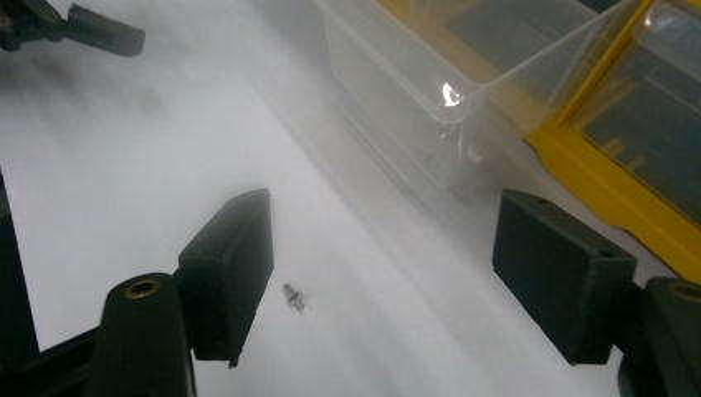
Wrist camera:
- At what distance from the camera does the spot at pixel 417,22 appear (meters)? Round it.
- Approx. 0.25 meters.
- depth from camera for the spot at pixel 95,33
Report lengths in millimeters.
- Approx. 213 millimeters.
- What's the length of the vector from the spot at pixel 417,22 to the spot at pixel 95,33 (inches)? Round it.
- Approx. 8 inches.
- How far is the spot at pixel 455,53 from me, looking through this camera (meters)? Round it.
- Approx. 0.24 meters.
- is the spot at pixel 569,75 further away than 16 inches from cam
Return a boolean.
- False
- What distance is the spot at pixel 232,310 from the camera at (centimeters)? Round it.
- Approx. 7 centimeters.
